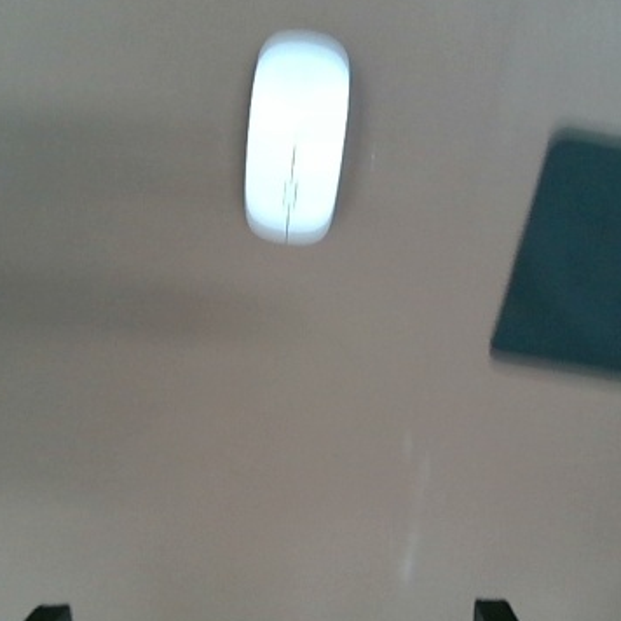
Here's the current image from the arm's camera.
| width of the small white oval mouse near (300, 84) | 6 cm |
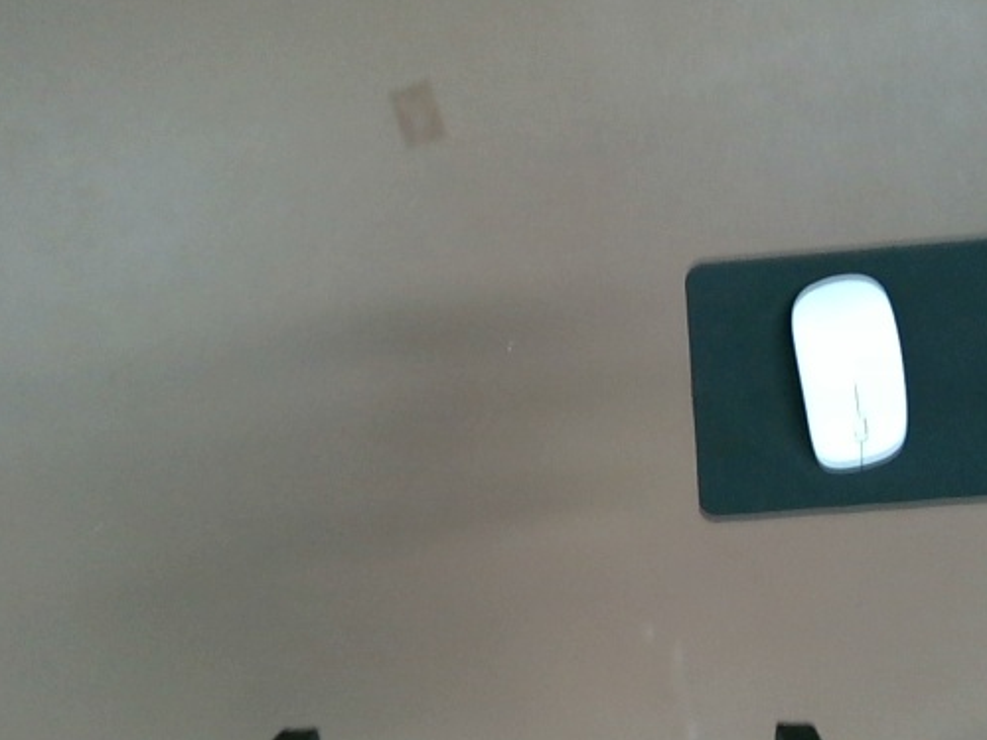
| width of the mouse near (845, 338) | 6 cm |
